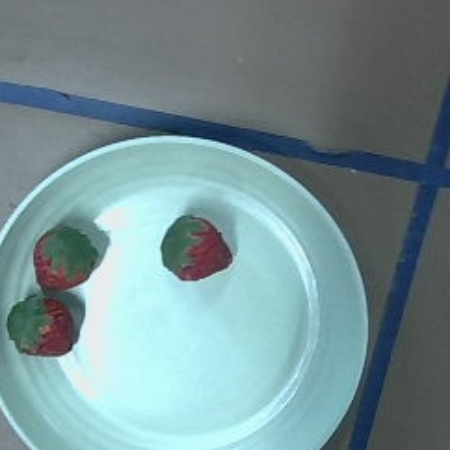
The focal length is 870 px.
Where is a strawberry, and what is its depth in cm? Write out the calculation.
Pixel: (196, 251)
Edge pixels: (165, 267), (218, 232)
Size in the image = √((218 - 165)² + (267 - 232)²) = 64 px
Real size ≈ 3.1 cm
Depth = focal length × real size / size in the image = 870 × 3.1 / 64 = 42.1 cm
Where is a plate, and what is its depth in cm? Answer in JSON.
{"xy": [196, 391], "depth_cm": 46.4}
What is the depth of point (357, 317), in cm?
43.1
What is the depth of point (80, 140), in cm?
44.3
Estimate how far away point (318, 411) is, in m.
0.450
